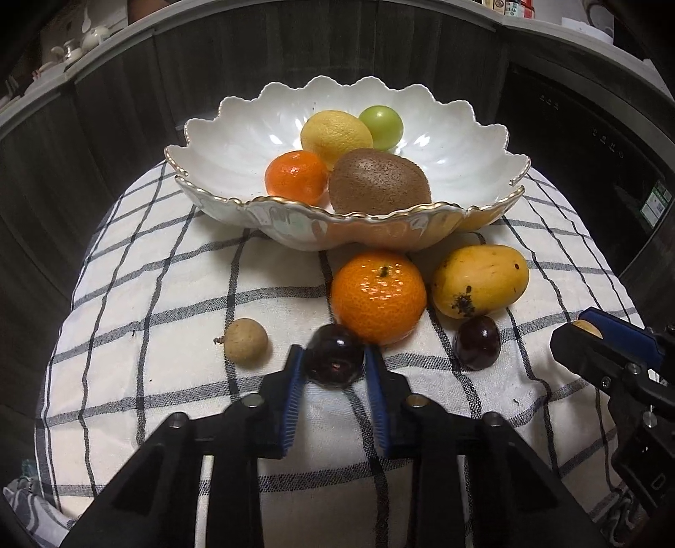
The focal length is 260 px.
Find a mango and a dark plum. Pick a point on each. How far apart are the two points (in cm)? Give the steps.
Mango: at (480, 281), depth ~ 11.4 cm
Dark plum: at (333, 355), depth ~ 10.9 cm
Gap in the image plane ~ 7.9 cm
Depth gap = 11.4 - 10.9 = 0.5 cm
Straight-line distance = sqrt(gap in the image plane**2 + depth gap**2) = sqrt(7.9**2 + 0.5**2) = 7.9 cm
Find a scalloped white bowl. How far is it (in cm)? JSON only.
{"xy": [236, 143], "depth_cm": 21.9}
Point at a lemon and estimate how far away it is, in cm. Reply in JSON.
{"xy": [336, 137], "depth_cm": 17.5}
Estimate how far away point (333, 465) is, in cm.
9.7
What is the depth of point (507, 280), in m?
0.113
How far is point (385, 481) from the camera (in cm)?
9.1
